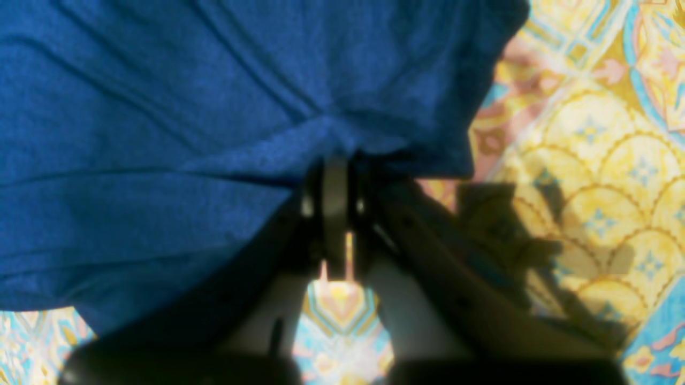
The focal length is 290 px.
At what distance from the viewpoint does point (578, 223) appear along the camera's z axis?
5.22 inches

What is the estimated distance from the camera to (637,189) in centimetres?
12.7

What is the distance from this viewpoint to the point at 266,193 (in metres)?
0.148

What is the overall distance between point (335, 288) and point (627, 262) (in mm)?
135

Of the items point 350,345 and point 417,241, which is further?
point 350,345

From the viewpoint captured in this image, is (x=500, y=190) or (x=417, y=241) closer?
(x=417, y=241)

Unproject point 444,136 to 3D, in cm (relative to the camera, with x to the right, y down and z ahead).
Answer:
(4.5, -2.5, 13.0)

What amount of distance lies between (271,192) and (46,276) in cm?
14.9

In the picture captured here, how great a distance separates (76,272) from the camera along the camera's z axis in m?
0.170

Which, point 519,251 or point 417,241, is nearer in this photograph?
point 417,241

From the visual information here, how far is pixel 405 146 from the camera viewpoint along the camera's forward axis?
131 millimetres

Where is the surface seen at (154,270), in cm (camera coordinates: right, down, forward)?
(-10.5, 4.3, 16.3)

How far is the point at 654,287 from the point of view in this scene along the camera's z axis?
0.415ft

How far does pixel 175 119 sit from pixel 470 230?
16.6cm

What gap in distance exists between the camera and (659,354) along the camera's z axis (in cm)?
12.6

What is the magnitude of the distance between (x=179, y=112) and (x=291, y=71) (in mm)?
68

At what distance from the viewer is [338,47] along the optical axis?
0.138 metres

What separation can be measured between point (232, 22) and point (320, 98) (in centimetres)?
6.1

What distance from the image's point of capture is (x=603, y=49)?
129mm

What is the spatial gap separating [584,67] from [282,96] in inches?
5.52

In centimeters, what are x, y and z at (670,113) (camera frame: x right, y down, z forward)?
(14.1, -3.4, 12.4)
